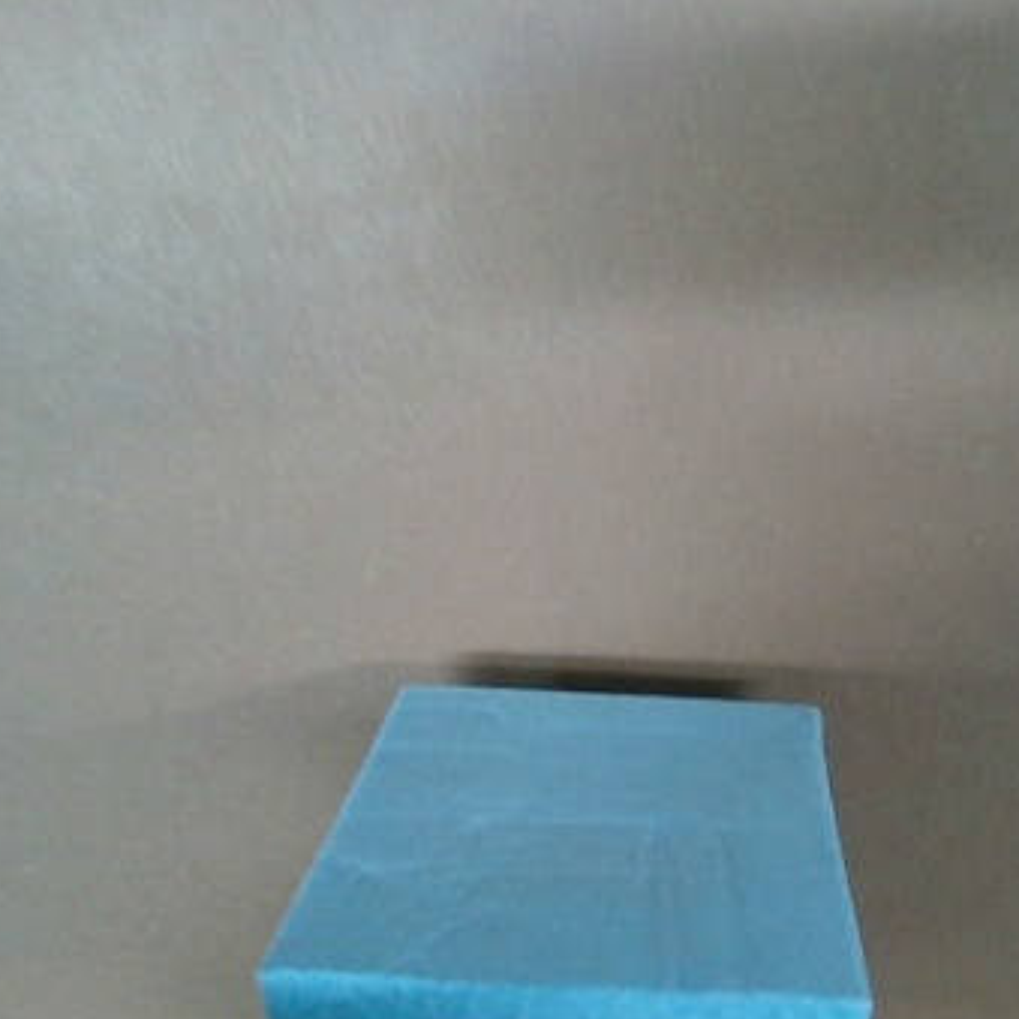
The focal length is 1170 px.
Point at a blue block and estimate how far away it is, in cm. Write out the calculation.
Pixel: (566, 987)
Endpoints: (266, 1002), (870, 1002)
Span in pixels = 870 - 266 = 604 px
Real span: about 5.8 cm
Distance = focal length * real span / span in pixels = 1170 * 5.8 / 604 = 11.2 cm
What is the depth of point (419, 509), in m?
0.17
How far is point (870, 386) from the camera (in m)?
0.16
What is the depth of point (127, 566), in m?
0.17
